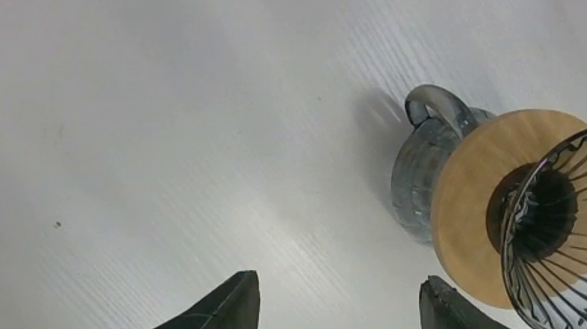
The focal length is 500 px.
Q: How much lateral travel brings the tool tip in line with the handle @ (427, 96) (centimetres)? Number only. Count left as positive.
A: -5.6
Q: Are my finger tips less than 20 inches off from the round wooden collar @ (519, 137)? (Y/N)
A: Y
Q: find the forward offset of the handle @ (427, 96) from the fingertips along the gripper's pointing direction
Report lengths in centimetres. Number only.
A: 18.1
